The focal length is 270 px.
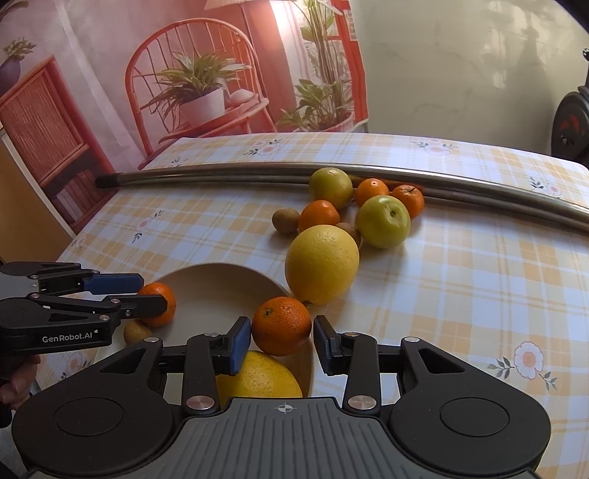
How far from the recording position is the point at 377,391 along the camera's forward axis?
0.062 metres

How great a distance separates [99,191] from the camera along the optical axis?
2.086 ft

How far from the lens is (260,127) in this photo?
849 mm

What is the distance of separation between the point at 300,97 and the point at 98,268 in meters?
0.865

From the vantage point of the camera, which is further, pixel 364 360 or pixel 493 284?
pixel 493 284

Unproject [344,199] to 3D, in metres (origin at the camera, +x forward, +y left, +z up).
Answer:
(0.268, -0.063, 0.058)

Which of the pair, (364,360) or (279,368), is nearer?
(364,360)

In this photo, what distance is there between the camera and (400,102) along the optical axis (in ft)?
3.569

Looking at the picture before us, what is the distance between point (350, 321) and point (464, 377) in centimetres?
14.6

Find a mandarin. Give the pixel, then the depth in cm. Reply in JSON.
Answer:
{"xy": [282, 326], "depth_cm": 13.5}

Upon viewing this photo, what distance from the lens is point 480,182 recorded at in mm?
225

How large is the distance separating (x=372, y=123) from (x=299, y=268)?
4.326 feet

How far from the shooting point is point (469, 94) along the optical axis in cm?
88.8

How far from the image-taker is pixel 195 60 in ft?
1.985

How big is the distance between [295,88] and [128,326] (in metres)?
0.928

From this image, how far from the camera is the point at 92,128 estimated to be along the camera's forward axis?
1.767 feet

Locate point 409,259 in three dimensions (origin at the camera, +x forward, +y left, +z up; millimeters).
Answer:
(226, -113, -1)

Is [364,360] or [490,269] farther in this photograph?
[490,269]
